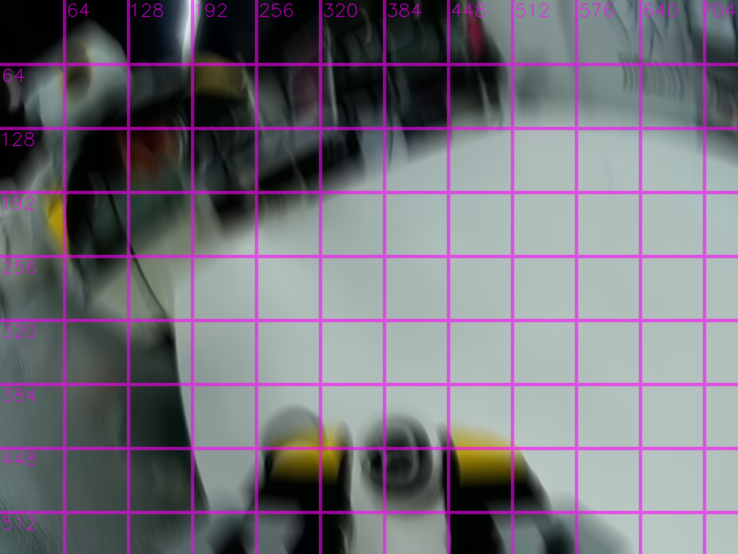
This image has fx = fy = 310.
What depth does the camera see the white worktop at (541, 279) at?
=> Roughly 8.9 inches
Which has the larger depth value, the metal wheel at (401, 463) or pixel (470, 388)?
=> Pixel (470, 388)
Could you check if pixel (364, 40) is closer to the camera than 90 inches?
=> No
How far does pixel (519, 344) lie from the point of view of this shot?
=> Roughly 7.3 inches
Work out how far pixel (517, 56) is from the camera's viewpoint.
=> Roughly 65.2 inches
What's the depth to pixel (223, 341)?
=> Roughly 11.4 inches
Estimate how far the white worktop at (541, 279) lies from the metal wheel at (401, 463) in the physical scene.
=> Roughly 7.1 inches
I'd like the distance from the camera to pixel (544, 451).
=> Roughly 4.8 inches
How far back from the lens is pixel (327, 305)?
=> Roughly 11.2 inches
